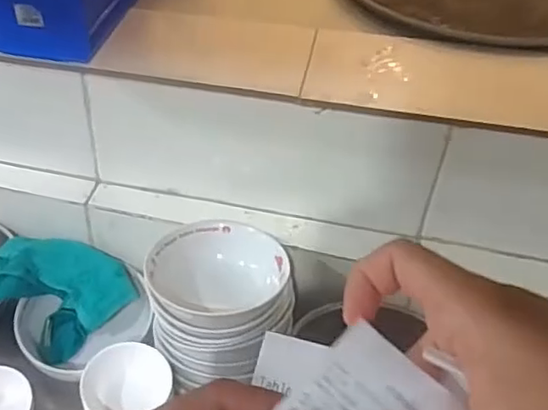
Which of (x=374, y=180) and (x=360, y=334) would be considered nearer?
(x=360, y=334)

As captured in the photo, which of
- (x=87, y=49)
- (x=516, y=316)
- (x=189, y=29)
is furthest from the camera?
(x=189, y=29)

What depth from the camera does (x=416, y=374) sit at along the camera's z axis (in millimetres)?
257

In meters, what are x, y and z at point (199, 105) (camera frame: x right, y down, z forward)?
(-0.084, -0.112, 0.676)

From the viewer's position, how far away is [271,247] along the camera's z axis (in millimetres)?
678

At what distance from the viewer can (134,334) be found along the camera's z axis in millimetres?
781

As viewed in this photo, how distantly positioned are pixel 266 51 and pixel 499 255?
354 mm

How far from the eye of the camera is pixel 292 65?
672 mm

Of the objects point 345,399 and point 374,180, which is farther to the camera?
point 374,180

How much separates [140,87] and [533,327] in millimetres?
511

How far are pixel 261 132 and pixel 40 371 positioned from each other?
0.387m

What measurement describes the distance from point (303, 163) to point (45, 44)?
32.3 centimetres

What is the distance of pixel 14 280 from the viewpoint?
72.8 centimetres

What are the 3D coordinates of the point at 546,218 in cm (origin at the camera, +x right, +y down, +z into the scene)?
(29.5, 1.2, 73.5)

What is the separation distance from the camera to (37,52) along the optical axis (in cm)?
65.6

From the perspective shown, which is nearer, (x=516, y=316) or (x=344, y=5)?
(x=516, y=316)

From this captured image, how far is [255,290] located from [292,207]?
0.400ft

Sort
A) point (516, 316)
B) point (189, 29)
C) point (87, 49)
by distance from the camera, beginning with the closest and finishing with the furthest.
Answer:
point (516, 316) < point (87, 49) < point (189, 29)

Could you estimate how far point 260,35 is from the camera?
2.346 ft

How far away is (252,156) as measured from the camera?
27.97 inches

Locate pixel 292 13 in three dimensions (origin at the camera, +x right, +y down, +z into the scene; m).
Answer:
(0.021, -0.235, 0.749)

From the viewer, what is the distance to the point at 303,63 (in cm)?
67.4

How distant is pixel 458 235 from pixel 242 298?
27.0cm
